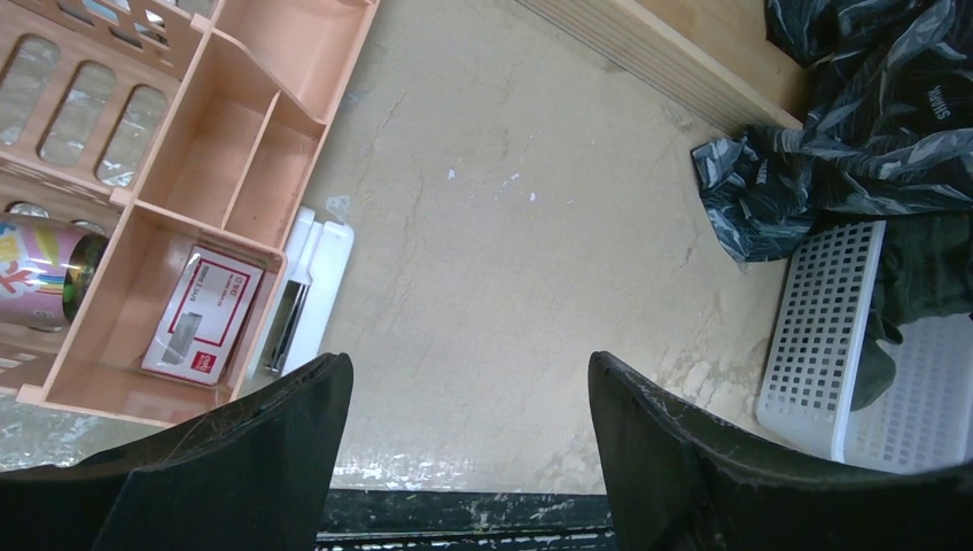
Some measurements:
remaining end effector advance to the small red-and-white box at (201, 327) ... 79 millimeters
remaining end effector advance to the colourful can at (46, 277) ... 61 millimeters
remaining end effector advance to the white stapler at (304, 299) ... 102 millimeters
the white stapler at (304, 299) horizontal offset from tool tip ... left 101 millimeters
